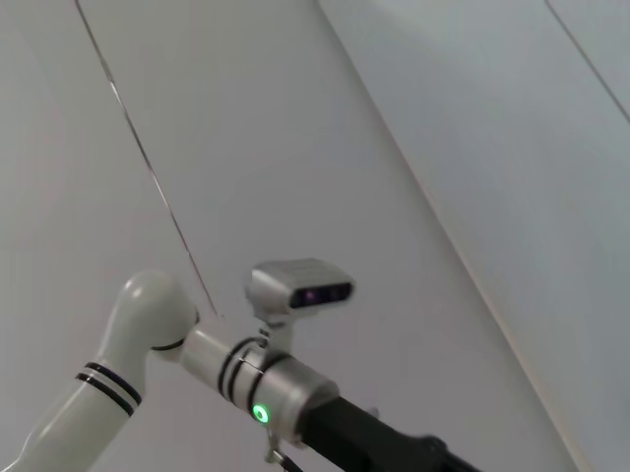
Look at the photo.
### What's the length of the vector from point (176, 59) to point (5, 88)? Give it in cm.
25.8

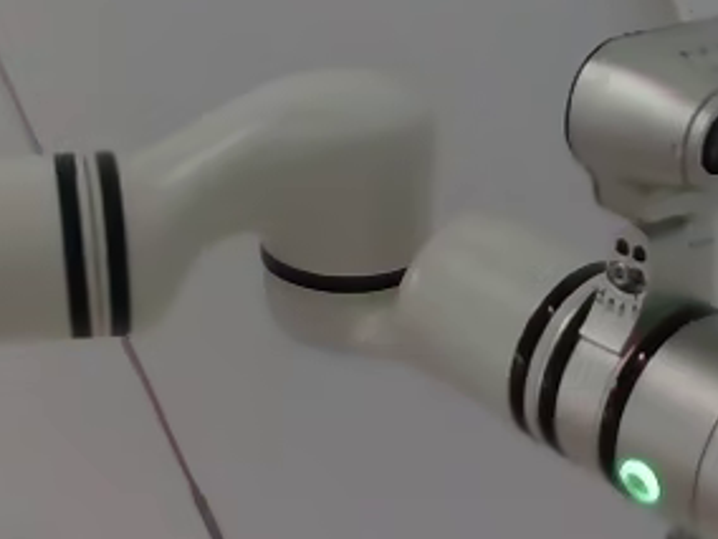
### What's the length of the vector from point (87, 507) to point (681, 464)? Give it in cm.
49.1

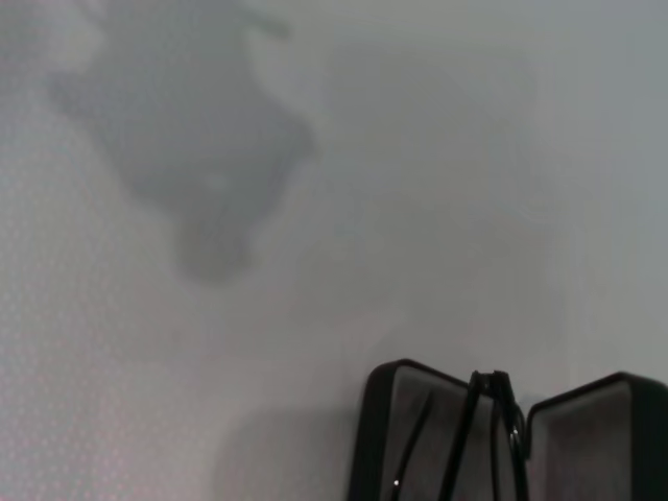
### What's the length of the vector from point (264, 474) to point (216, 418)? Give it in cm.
2.3

